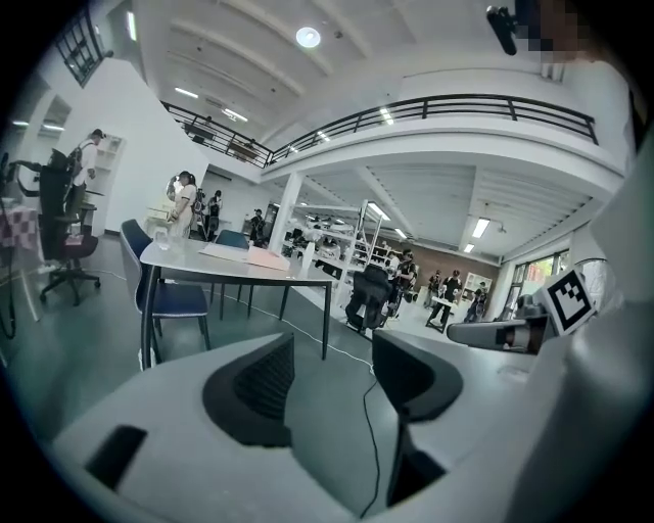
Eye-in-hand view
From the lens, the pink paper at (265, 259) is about 2.8 ft away.
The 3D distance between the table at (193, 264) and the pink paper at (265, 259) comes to 1.3 ft.
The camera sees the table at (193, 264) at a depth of 1.7 ft.
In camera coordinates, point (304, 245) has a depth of 10.0 ft.
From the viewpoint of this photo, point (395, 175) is 8.6 ft away.
